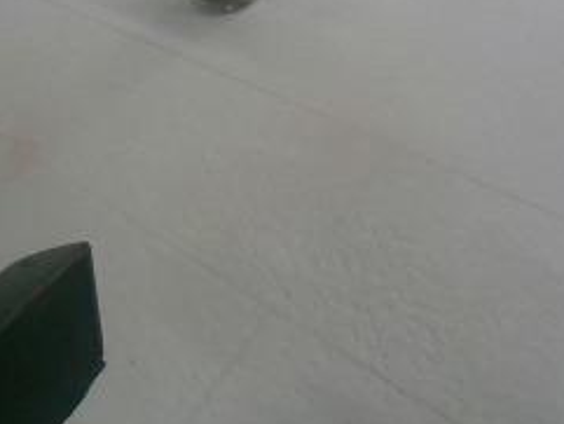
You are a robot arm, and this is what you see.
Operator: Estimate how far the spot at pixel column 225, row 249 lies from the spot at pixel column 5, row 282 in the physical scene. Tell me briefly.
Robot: 5.4 in
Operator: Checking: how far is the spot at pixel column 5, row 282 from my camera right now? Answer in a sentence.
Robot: I'd estimate 3.0 in.
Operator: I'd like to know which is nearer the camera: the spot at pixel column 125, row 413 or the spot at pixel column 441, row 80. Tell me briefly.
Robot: Going with the spot at pixel column 125, row 413.
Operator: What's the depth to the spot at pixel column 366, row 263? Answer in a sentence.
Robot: The depth is 7.8 in.
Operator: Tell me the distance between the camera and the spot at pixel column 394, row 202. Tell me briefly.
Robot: Close to 8.3 in.
